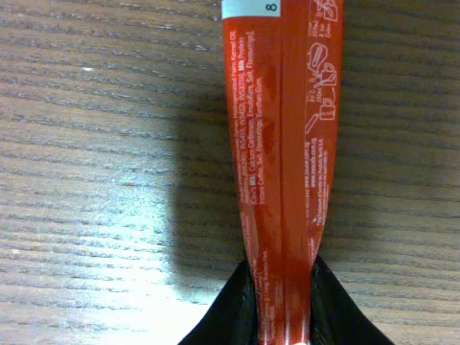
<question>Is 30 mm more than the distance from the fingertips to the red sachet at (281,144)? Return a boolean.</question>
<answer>false</answer>
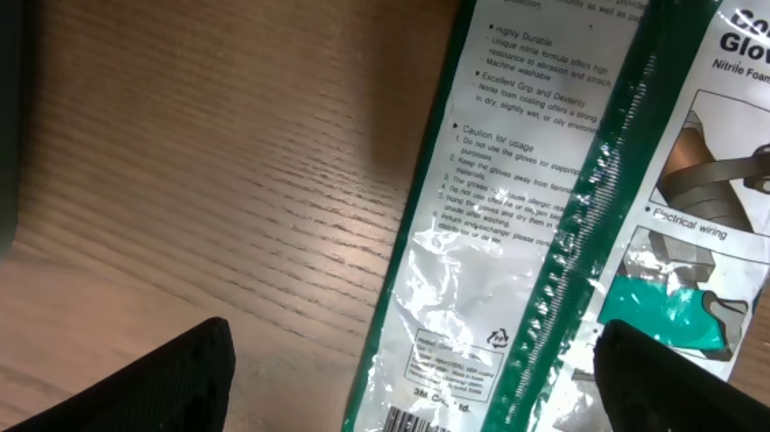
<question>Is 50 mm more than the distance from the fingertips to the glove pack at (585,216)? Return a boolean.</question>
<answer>false</answer>
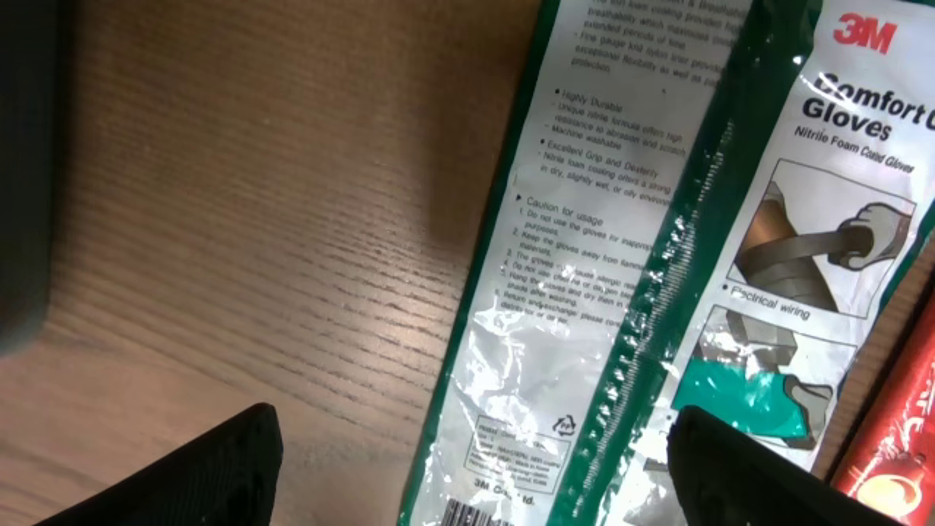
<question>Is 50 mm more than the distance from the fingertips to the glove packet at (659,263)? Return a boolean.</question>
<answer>false</answer>
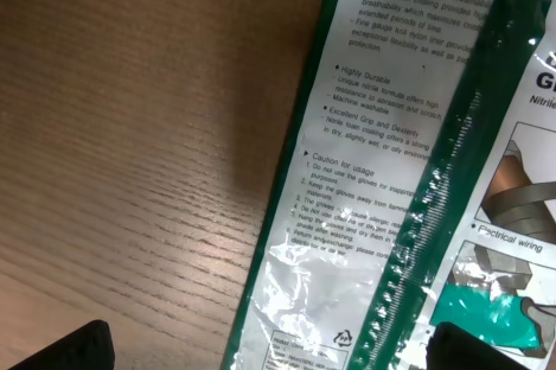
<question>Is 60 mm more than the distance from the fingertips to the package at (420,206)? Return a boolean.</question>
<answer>false</answer>
